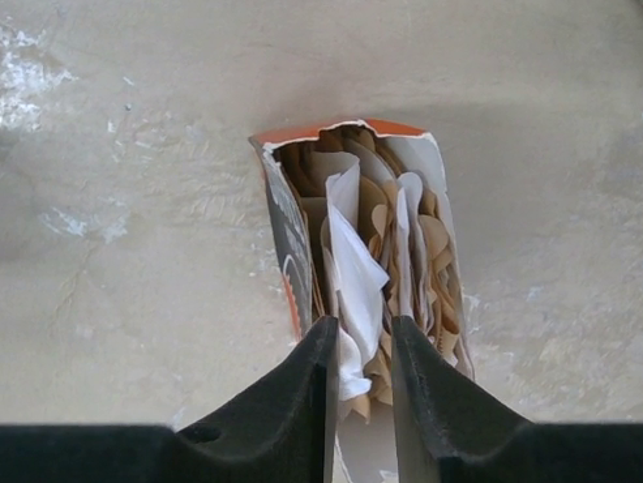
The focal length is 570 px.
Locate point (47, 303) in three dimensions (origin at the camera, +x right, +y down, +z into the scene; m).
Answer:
(-0.152, 0.035, 0.329)

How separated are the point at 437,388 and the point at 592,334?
304 mm

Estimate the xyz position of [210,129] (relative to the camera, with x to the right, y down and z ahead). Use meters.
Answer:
(-0.058, -0.059, 0.310)

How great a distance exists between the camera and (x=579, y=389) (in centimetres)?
35.9

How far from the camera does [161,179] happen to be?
1.033 feet

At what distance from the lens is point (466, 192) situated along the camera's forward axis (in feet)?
1.063

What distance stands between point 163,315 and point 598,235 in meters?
0.264

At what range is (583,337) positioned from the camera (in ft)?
1.148

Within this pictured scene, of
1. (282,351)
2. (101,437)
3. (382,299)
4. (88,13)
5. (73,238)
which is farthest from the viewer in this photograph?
(282,351)

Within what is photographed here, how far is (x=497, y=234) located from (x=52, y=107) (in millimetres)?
251

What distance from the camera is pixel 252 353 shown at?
341 millimetres

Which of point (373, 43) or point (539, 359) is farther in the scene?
point (539, 359)

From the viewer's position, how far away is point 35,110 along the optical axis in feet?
0.997

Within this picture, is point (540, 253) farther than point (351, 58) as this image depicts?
Yes

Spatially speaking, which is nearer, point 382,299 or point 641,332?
point 382,299

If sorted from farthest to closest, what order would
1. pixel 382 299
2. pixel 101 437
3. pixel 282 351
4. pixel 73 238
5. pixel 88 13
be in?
1. pixel 282 351
2. pixel 73 238
3. pixel 88 13
4. pixel 382 299
5. pixel 101 437

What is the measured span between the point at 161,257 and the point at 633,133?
0.281m

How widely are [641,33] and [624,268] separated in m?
0.138

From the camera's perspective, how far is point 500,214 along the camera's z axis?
328mm

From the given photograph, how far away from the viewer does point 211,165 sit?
314 mm

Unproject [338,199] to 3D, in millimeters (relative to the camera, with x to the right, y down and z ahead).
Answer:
(6, -13, 181)

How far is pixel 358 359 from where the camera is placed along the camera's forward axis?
17.6cm

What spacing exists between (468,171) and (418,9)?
9.1 centimetres
